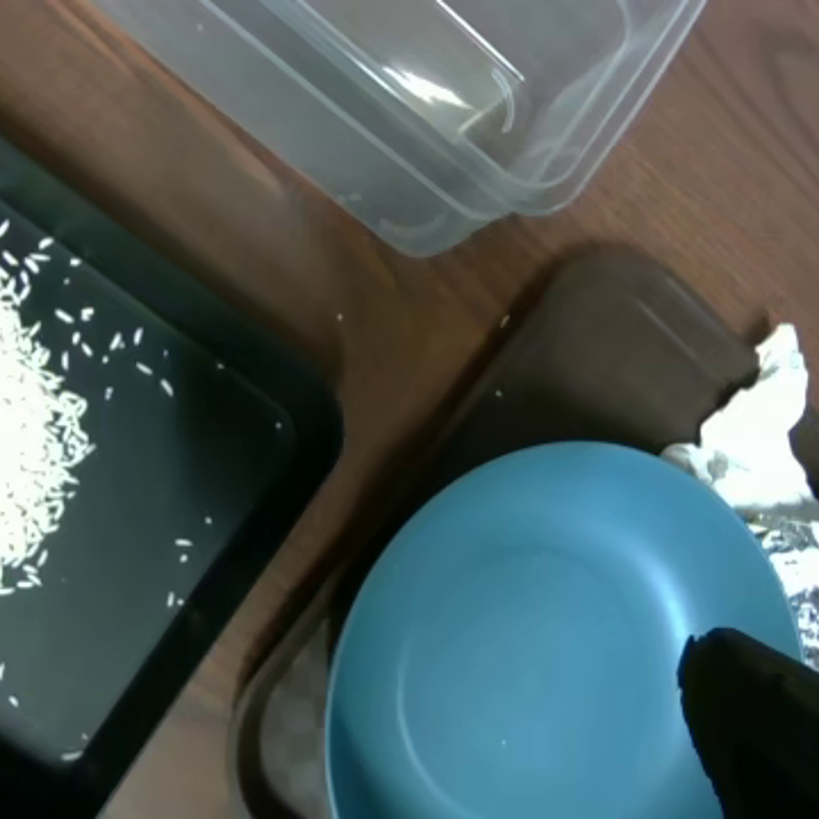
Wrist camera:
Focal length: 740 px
From the end effector fingertips to the black tray at (221, 456) it is 20.1cm.
The wide blue bowl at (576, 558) is positioned to the gripper's right.
In the gripper's forward direction, the gap from the tips to the wide blue bowl measures 19.2cm.
